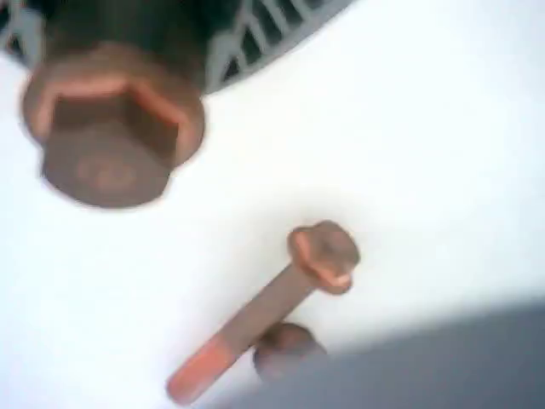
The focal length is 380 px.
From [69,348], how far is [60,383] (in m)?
0.016

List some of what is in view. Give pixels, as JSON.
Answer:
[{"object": "brown hex-head bolt", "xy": [111, 137]}]

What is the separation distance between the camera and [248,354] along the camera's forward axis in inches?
7.52

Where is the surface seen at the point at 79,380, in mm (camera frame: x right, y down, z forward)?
(-93, 81, 177)

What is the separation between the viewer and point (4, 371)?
0.178 meters

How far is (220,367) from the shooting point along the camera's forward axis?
184mm

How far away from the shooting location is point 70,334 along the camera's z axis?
190 mm

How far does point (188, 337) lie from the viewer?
19.4cm

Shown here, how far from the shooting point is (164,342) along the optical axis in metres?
0.192

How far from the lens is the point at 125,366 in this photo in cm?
18.3

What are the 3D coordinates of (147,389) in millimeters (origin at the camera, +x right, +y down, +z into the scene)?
(-62, 85, 178)

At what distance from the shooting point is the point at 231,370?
0.187 meters
